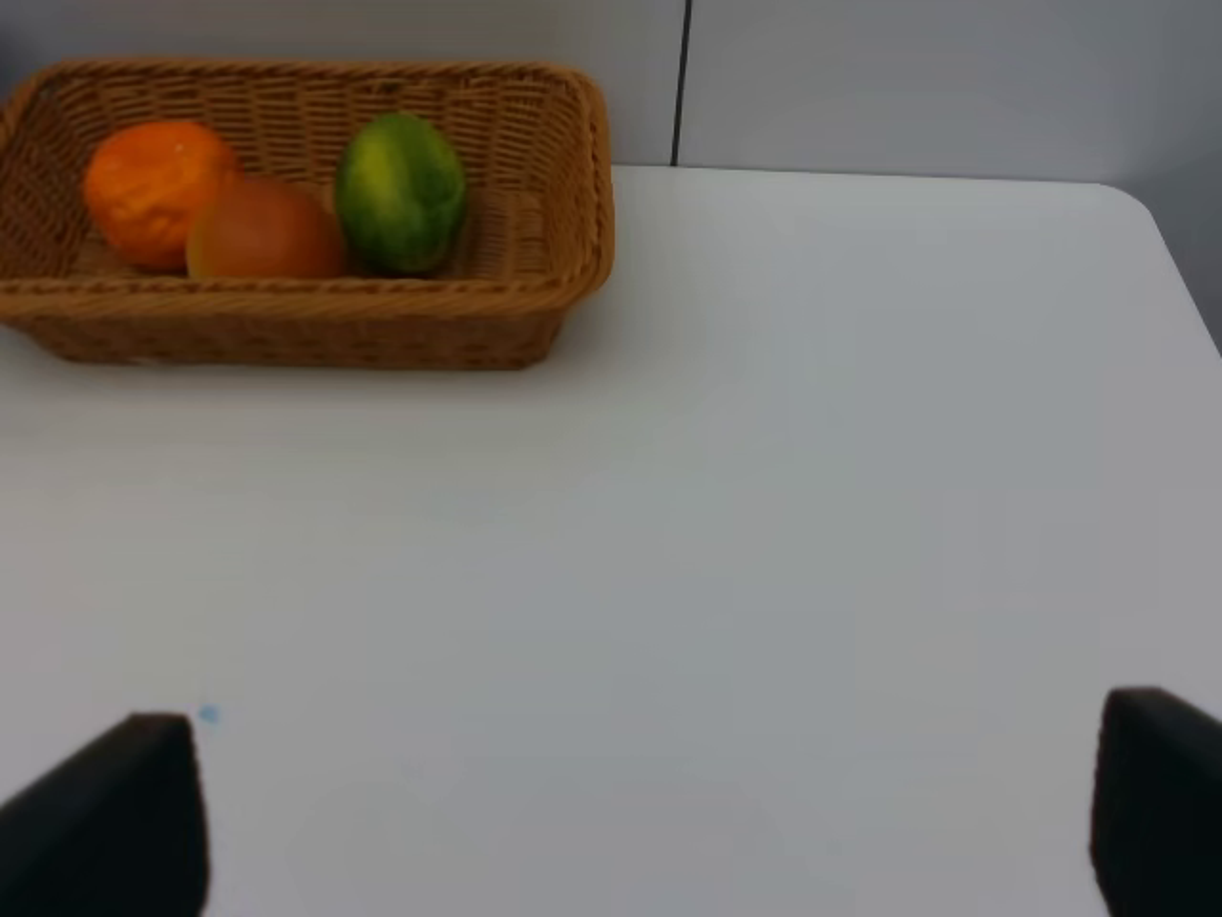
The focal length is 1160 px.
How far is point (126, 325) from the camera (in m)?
0.497
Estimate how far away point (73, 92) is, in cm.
59.4
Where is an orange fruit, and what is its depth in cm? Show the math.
Location: (155, 172)
Endpoints: (115, 250), (192, 123)
Apparent span = √((192 - 115)² + (250 - 123)²) = 149 px
Real span ≈ 7.0 cm
Depth = focal length × real span / apparent span = 1160 × 7.0 / 149 = 54.5 cm
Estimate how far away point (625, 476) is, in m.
0.503
